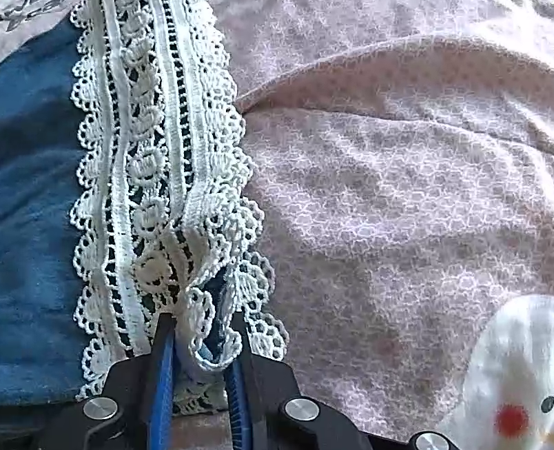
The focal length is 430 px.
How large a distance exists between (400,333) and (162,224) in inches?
3.24

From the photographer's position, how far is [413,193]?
13.0 cm

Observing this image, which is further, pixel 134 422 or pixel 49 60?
pixel 49 60

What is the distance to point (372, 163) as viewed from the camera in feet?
0.453

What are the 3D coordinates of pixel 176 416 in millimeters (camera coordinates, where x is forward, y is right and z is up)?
(122, -30, -61)

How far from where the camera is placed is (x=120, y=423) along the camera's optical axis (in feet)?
0.232

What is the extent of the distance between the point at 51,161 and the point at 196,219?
8.6cm

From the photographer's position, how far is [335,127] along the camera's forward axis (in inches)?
5.85

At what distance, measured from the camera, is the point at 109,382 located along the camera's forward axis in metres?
0.083

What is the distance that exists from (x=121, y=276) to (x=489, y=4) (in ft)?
0.645

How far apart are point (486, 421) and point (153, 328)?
10.7 centimetres

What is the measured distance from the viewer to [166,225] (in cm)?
13.5

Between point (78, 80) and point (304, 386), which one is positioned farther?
point (78, 80)

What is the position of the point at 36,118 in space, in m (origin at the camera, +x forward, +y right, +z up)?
(0.168, -0.108, 0.050)

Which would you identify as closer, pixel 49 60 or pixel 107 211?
pixel 107 211

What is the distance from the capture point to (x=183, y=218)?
13.0 centimetres

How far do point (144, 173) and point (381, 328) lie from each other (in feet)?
0.312

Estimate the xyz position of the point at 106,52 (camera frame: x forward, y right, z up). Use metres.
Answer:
(0.172, -0.075, 0.080)

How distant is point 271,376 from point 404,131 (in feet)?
0.307

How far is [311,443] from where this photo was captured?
0.232 feet

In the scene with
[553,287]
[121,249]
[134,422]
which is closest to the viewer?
[134,422]

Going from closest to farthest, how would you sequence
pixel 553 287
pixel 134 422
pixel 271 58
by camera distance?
1. pixel 134 422
2. pixel 553 287
3. pixel 271 58

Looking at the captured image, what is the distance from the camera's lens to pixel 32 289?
13.9 cm
